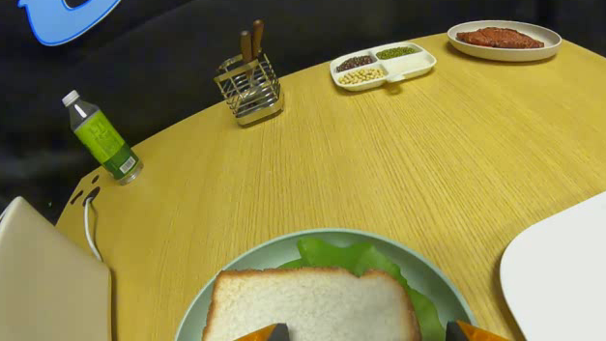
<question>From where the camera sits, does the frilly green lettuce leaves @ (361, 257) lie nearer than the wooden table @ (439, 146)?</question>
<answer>yep</answer>
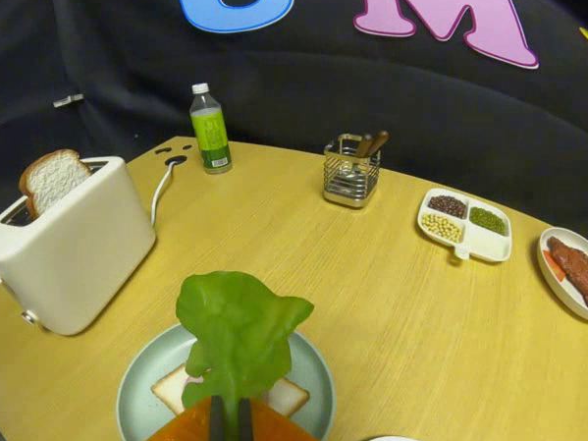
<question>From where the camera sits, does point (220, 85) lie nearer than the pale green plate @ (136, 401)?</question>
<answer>nope</answer>
